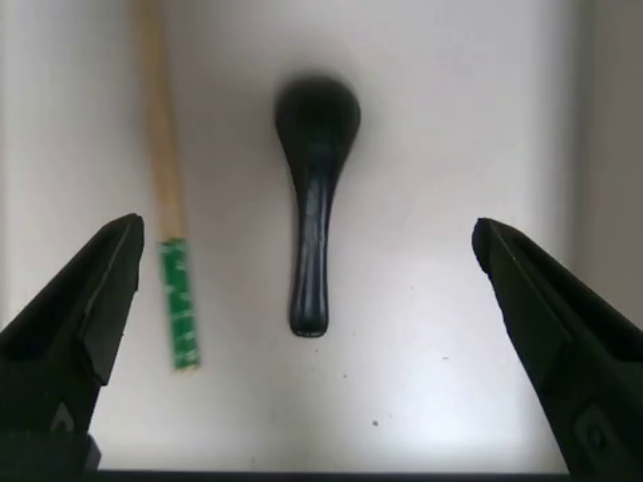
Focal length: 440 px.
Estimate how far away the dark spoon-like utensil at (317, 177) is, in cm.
25.4
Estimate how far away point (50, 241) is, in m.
0.255
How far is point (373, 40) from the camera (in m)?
0.247
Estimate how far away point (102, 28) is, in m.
0.247
